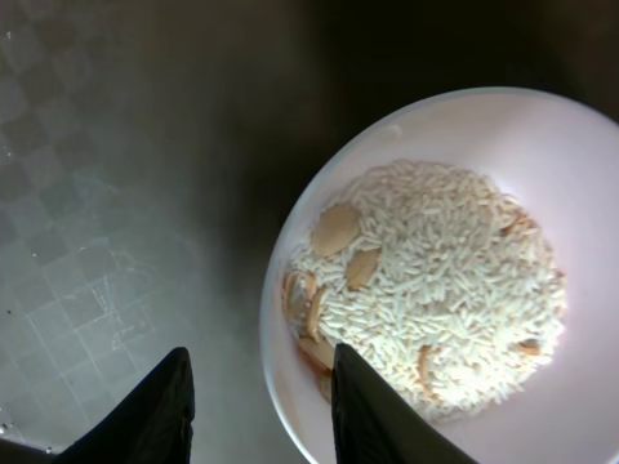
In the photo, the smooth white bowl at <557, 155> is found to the right of the gripper.
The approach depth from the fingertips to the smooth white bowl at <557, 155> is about 5.1 cm.
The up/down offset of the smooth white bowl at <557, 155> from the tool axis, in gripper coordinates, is 4.0 cm up.
